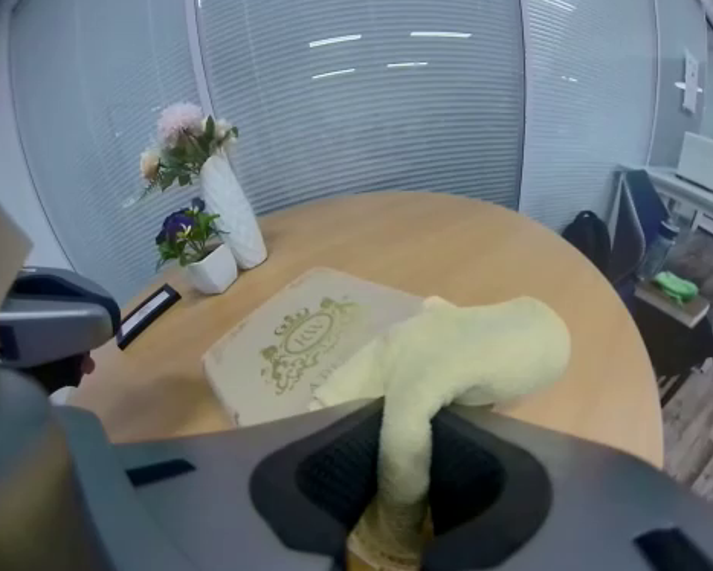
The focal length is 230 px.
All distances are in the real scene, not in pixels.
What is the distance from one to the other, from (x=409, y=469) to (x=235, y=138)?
474mm

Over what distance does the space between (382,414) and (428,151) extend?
0.847 m

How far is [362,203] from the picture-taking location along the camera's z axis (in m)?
0.621

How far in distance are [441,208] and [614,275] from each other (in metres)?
0.582

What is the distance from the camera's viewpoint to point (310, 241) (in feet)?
1.535

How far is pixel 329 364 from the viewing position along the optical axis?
6.20 inches

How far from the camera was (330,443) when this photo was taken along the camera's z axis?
0.217 feet

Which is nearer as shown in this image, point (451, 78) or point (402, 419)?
point (402, 419)

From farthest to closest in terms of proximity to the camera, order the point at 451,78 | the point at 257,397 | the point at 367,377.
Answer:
the point at 451,78 → the point at 257,397 → the point at 367,377

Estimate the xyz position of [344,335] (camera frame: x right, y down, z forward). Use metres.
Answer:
(-0.010, 0.038, 0.175)

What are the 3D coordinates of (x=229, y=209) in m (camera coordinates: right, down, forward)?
(-0.215, -0.123, 0.368)

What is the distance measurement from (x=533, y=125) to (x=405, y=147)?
55.4 centimetres

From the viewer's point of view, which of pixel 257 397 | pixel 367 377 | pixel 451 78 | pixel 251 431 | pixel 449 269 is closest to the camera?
pixel 251 431

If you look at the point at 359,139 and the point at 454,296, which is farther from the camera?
the point at 359,139

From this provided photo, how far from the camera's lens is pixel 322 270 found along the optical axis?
262mm

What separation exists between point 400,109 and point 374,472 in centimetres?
86.7

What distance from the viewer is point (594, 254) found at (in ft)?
2.474

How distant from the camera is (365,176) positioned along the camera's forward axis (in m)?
0.757

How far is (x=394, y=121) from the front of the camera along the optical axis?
2.157 ft

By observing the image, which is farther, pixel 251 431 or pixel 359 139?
pixel 359 139

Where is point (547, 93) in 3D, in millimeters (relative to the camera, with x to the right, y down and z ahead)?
(703, -784, 547)

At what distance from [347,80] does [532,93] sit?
0.694m

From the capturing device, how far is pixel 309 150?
702 mm
